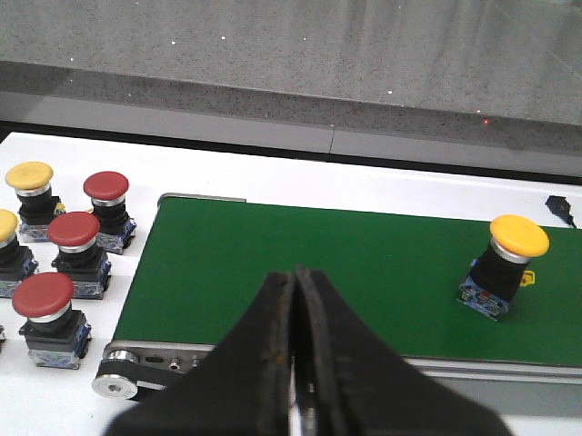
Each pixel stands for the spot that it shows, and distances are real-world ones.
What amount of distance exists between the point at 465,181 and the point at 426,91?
131mm

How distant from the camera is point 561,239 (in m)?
0.421

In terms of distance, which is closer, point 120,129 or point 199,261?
point 199,261

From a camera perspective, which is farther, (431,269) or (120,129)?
(120,129)

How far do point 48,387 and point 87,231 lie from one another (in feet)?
0.389

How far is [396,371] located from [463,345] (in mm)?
280

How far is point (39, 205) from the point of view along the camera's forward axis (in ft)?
1.363

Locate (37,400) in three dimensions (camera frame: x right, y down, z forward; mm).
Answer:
(-185, 147, 326)

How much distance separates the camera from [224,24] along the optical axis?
2.297 feet

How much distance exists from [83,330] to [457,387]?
0.938 feet

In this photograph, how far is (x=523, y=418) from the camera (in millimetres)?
354

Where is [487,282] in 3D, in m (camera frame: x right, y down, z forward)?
(0.144, 0.062, 0.329)

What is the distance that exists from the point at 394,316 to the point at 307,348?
0.251 meters

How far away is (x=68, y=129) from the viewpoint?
590mm

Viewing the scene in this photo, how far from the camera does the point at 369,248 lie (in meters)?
0.384

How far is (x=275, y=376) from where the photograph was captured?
0.068 metres

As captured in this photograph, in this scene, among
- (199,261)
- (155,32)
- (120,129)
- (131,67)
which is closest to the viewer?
(199,261)

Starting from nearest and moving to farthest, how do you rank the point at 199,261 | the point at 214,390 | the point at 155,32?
1. the point at 214,390
2. the point at 199,261
3. the point at 155,32

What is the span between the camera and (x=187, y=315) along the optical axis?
12.34 inches

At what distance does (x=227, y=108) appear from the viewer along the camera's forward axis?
0.559 metres

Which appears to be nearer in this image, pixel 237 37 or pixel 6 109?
pixel 6 109

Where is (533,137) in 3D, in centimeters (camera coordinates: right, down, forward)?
(30.9, -7.7, 57.5)

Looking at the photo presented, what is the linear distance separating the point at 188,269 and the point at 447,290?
20.5cm
